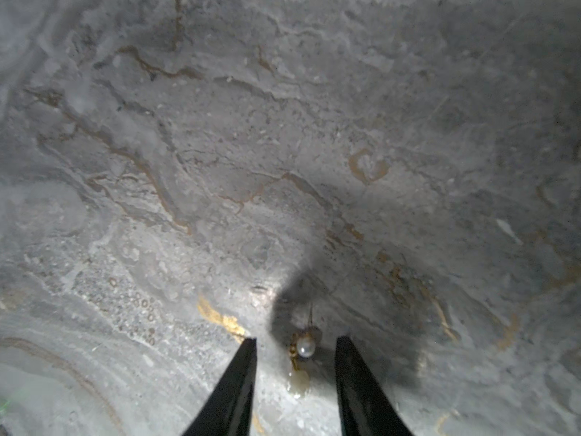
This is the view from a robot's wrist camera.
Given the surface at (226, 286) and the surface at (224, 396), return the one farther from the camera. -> The surface at (226, 286).
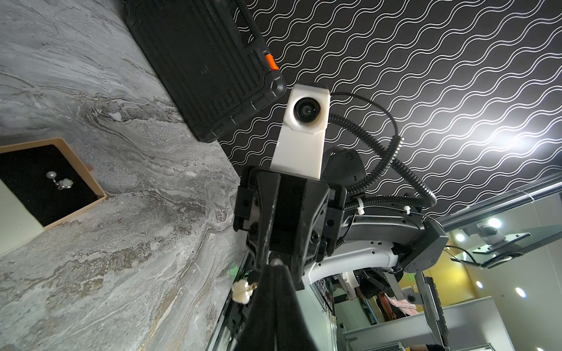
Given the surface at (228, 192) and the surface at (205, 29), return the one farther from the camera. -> The surface at (228, 192).
